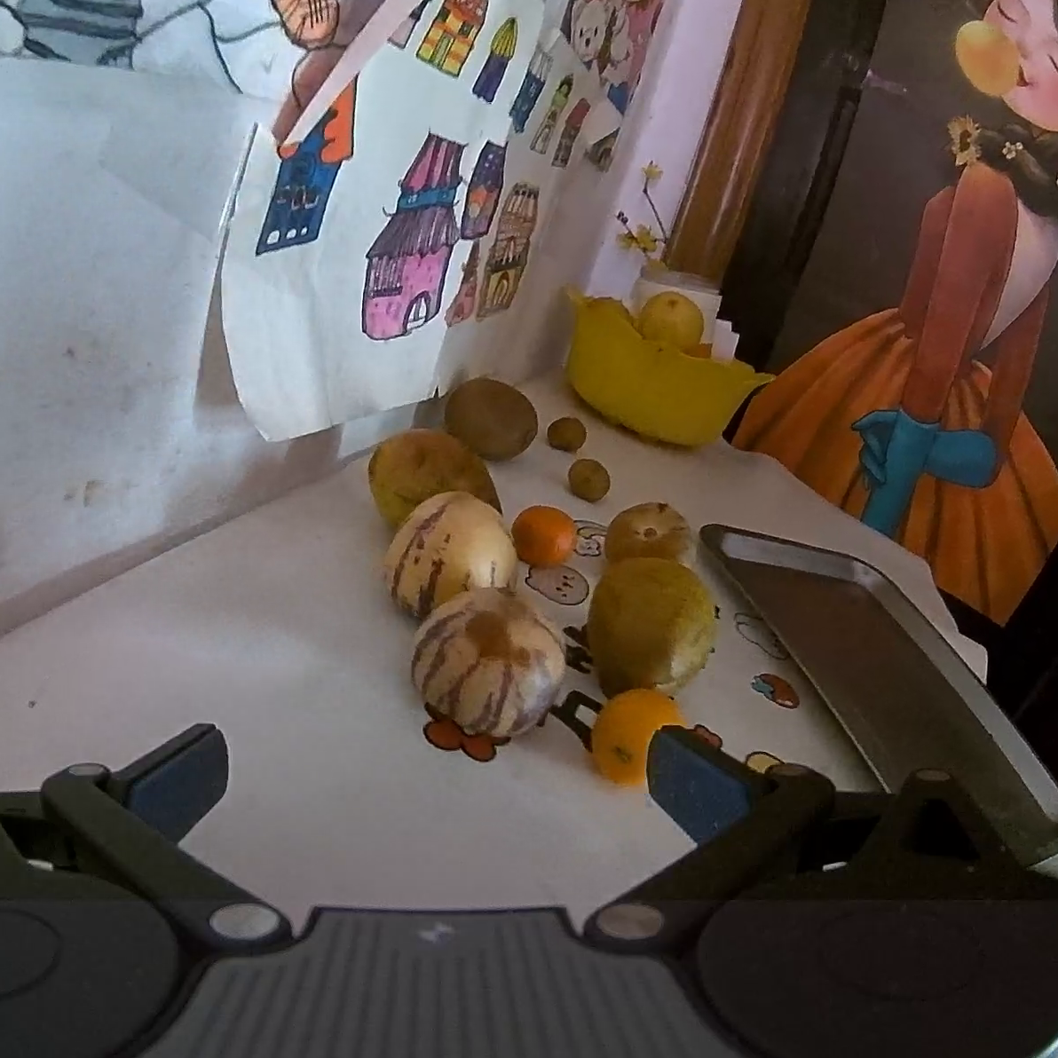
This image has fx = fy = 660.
Between the metal tray at <897, 686> and the yellow-green fruit at <651, 611>, which is further from where the shot was taken? Tell me briefly. Answer: The metal tray is more distant.
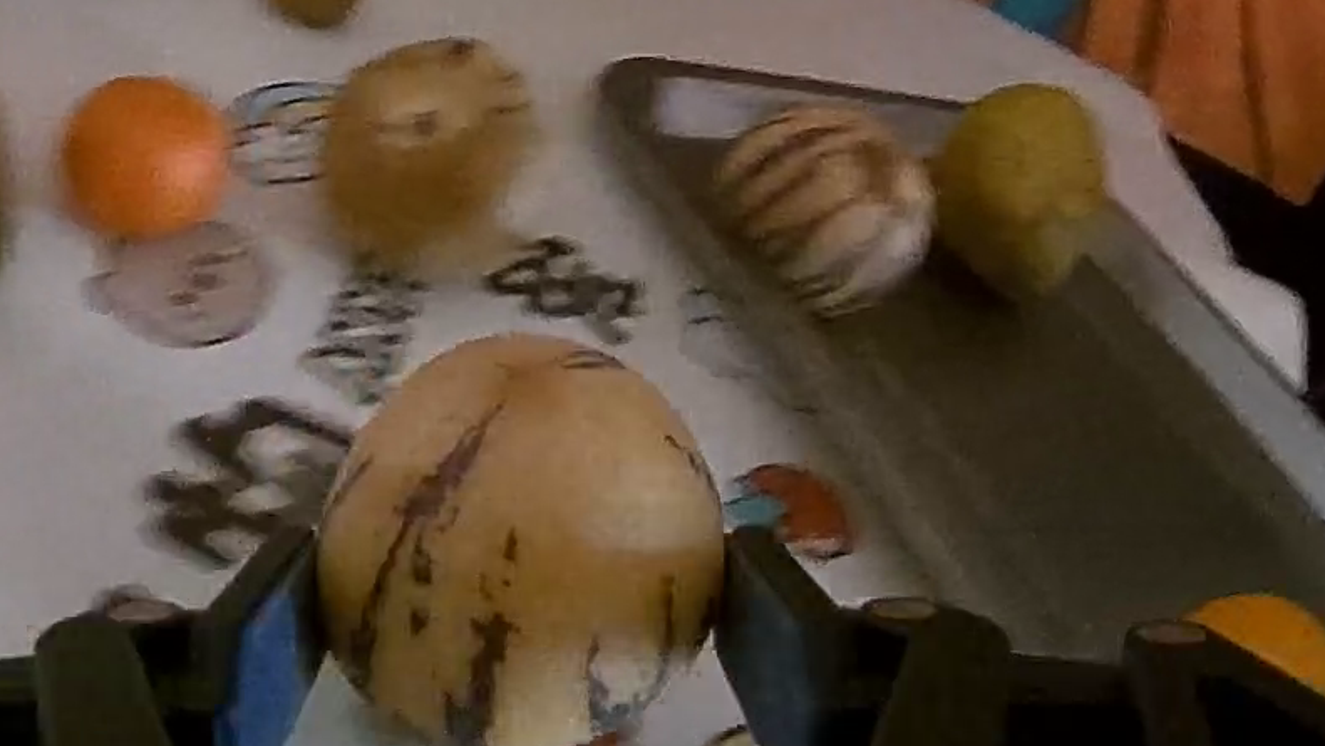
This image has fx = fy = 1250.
Between the tray at <1091, 460> and the striped melon at <523, 520>, which is further from where the shot was taken? Tell me briefly. Answer: The tray is more distant.
